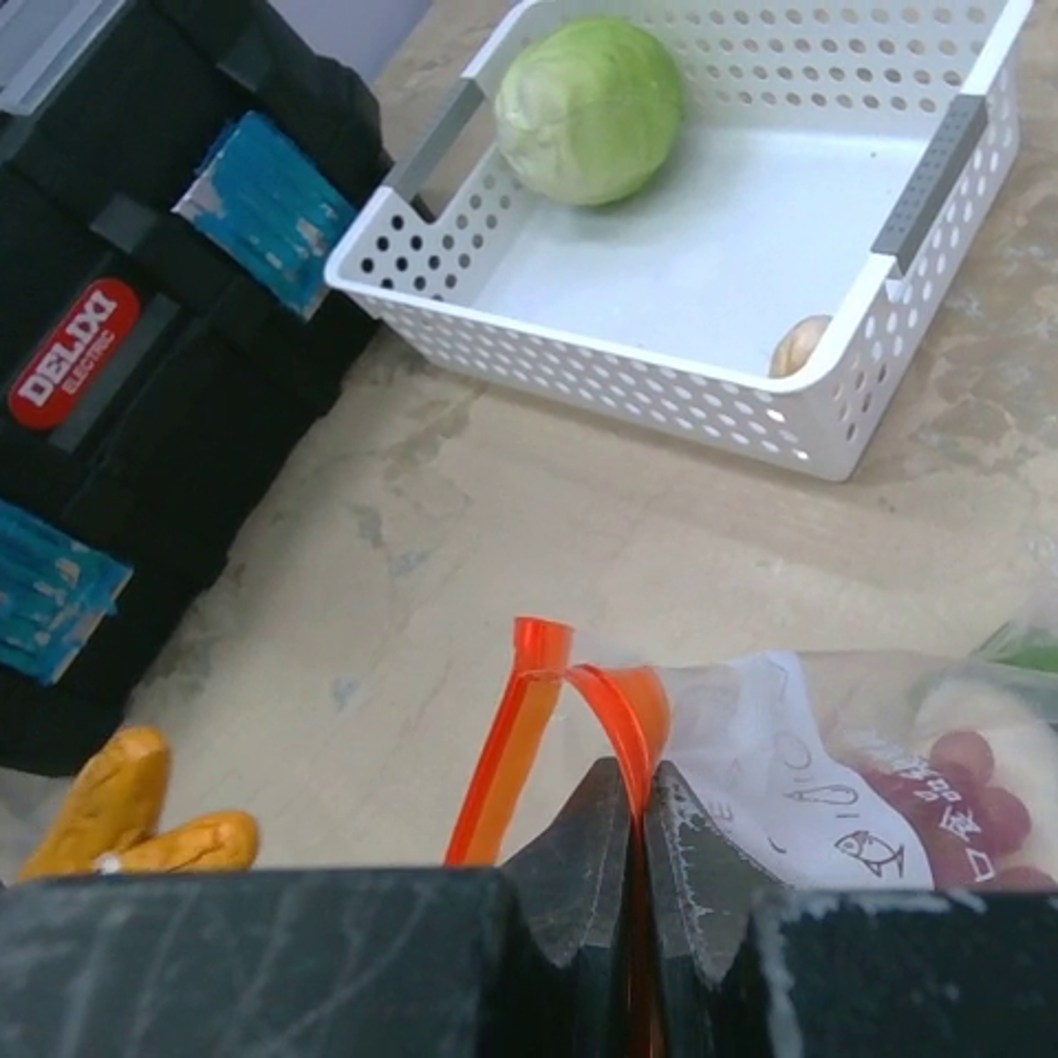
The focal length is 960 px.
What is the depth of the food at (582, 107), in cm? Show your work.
Real span ≈ 9.0 cm
Edges: (507, 70), (669, 151)
Apparent span = √((669 − 507)² + (151 − 70)²) = 181 px
Distance from the camera = focal length × real span / apparent span = 960 × 9.0 / 181 = 47.7 cm
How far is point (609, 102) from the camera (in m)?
0.463
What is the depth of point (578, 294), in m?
0.525
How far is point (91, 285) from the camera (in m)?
0.442
